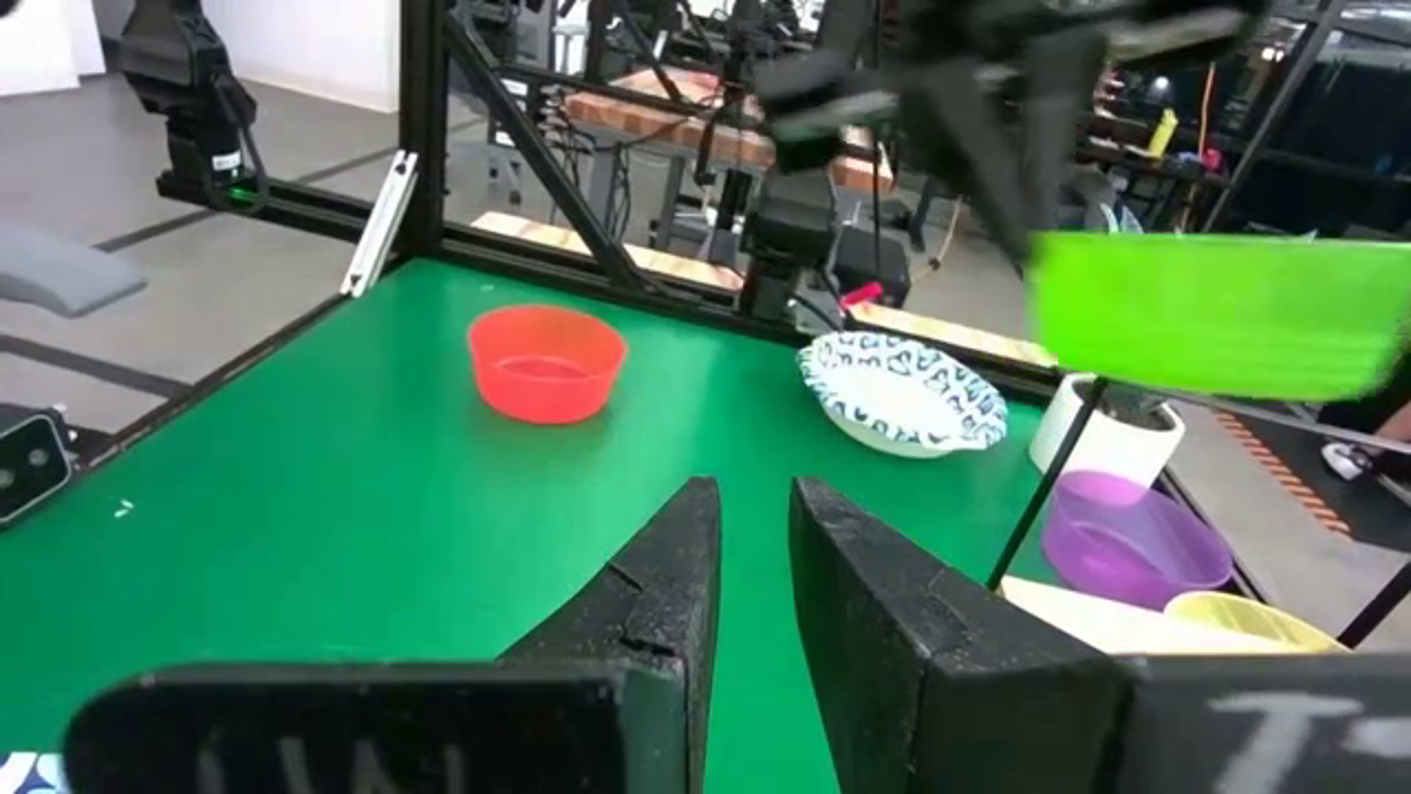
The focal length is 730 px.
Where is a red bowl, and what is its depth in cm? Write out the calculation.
Location: (545, 351)
Opposite edges: (472, 363), (622, 363)
Size in pixels = 622 - 472 = 150 px
Physical size: about 10.6 cm
Depth = focal length * physical size / size in pixels = 730 * 10.6 / 150 = 51.6 cm
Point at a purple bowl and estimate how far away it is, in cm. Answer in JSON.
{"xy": [1134, 552], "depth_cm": 50.5}
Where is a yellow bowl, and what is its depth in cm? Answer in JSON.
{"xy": [1222, 609], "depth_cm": 40.0}
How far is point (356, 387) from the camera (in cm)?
49.4
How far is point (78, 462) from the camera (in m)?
0.379
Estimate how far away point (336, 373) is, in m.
0.502
